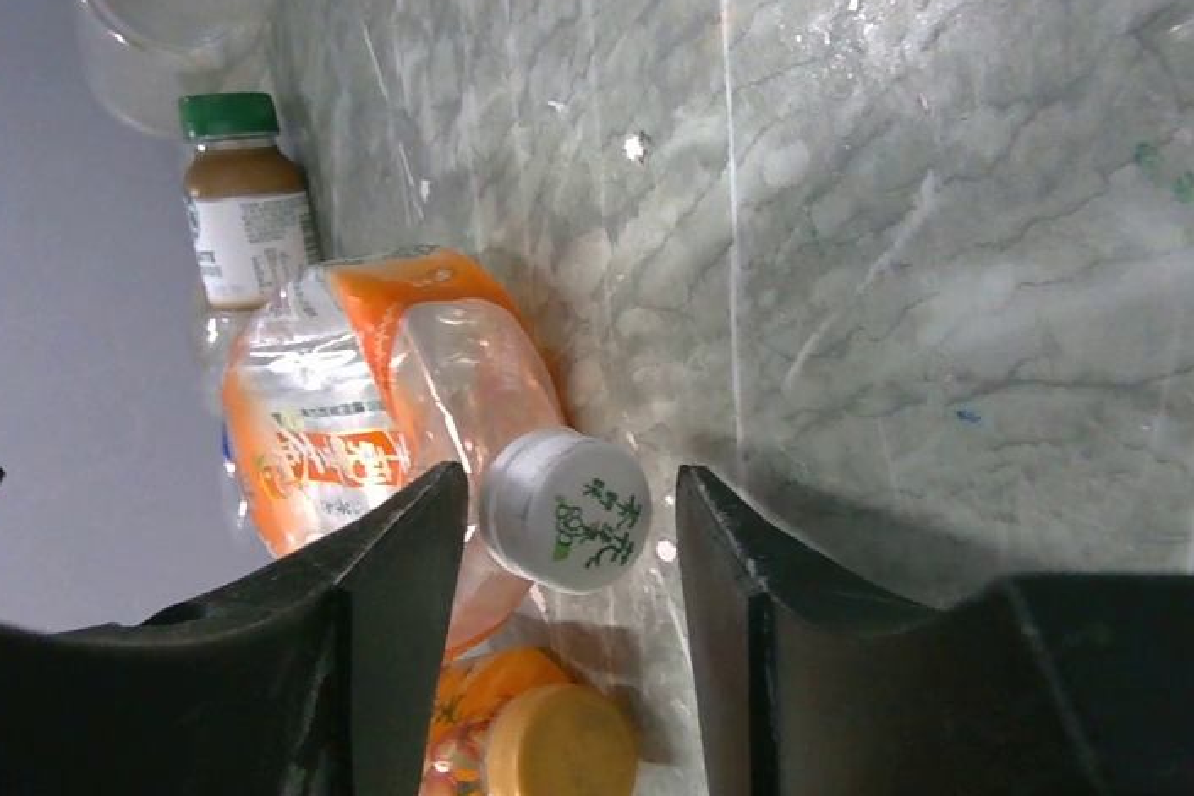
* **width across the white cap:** 0.034 metres
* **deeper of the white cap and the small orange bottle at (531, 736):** the small orange bottle
